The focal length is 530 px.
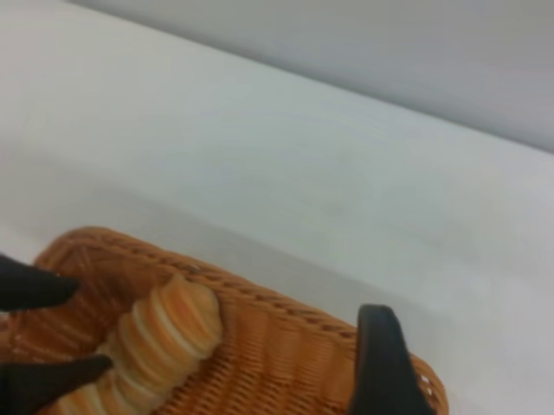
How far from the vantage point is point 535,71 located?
0.456 meters

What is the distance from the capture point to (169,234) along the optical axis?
0.486m

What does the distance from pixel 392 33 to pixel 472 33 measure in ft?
0.232

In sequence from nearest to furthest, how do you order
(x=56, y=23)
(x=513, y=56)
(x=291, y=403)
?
(x=291, y=403), (x=513, y=56), (x=56, y=23)

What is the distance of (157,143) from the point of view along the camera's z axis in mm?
537

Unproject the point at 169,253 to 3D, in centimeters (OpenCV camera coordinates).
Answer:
(-7.4, 3.0, 37.6)

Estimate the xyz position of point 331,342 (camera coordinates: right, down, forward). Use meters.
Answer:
(0.039, 0.086, 0.346)

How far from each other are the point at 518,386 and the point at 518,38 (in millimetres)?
277

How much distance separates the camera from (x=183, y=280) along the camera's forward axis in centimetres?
36.5

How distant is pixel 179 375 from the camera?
0.362 meters

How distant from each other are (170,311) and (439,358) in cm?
21.4

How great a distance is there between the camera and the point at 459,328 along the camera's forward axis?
1.395 feet

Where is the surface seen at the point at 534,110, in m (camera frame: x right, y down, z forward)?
(0.242, -0.094, 0.491)

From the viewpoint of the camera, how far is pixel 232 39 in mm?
597

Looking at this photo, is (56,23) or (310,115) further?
(56,23)

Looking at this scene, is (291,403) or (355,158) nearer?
(291,403)

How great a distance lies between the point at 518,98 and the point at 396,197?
0.144 metres

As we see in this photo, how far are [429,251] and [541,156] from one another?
14.8 centimetres

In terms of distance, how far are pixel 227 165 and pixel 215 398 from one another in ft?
0.723

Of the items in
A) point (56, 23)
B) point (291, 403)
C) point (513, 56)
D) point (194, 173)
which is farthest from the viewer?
point (56, 23)

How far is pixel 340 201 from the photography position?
1.604 feet

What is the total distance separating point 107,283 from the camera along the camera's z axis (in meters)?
0.408

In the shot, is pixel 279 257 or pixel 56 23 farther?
pixel 56 23
